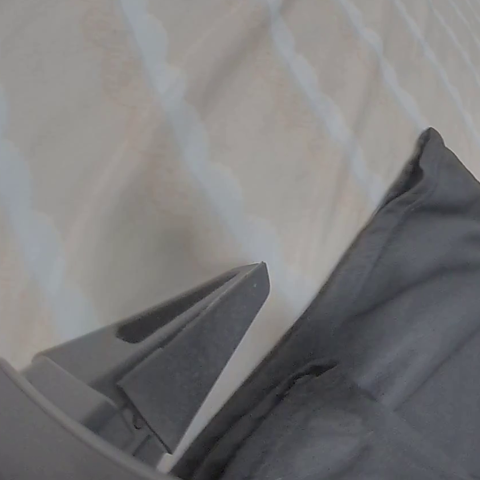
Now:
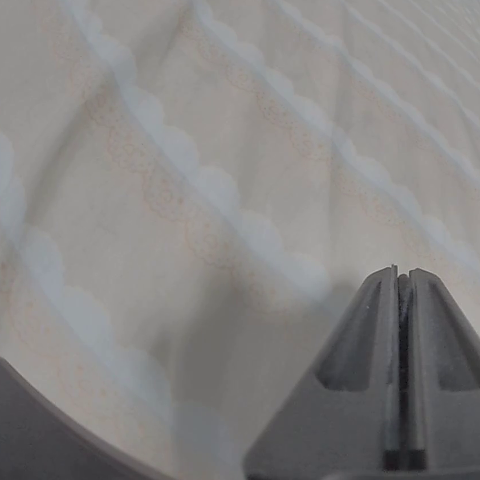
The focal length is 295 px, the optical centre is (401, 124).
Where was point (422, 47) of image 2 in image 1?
[472, 17]
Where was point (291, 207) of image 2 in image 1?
[405, 67]
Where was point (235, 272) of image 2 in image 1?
[380, 83]
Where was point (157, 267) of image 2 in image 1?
[346, 63]
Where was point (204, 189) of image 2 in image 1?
[368, 38]
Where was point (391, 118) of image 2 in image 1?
[452, 50]
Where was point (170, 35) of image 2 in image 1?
out of view
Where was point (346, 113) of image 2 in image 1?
[431, 36]
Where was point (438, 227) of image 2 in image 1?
[470, 118]
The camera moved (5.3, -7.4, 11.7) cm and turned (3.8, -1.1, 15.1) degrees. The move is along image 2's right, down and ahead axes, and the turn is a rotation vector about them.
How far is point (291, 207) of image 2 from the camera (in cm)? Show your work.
Match in image 1: (405, 67)
Lens distortion: too large to triangulate
Depth by eye ≈ 14.0 cm
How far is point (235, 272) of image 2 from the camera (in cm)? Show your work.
Match in image 1: (380, 83)
Lens distortion: too large to triangulate
Depth by eye ≈ 10.6 cm
